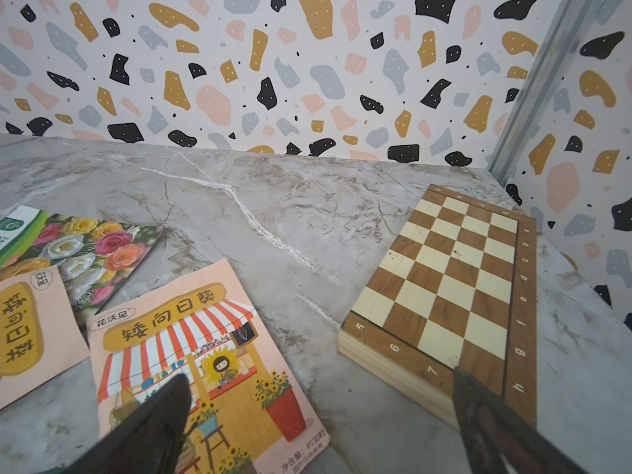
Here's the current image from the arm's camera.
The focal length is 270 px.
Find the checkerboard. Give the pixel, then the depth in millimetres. (454, 279), 226 mm
